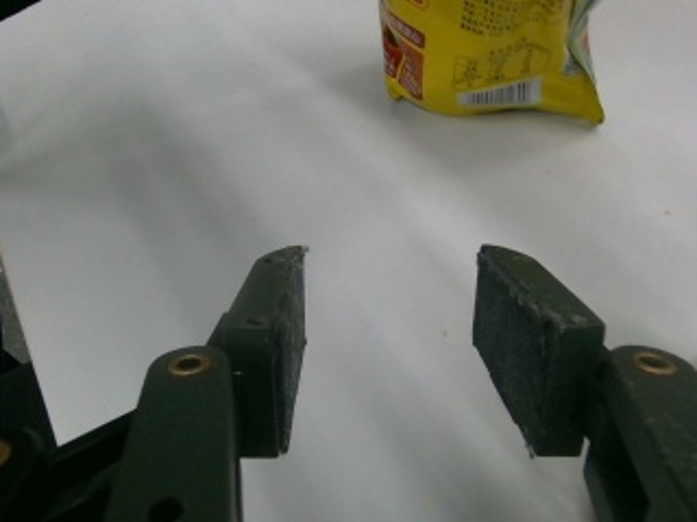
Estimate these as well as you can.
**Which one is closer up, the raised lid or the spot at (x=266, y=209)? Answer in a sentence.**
I can't tell, because I don't see any raised lid.

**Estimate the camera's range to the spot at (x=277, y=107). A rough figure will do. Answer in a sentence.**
The camera is separated from the spot at (x=277, y=107) by 245mm.

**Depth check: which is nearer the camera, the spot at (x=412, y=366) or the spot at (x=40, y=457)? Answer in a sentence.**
Comparing the spot at (x=412, y=366) with the spot at (x=40, y=457), the nearer to the camera is the spot at (x=40, y=457).

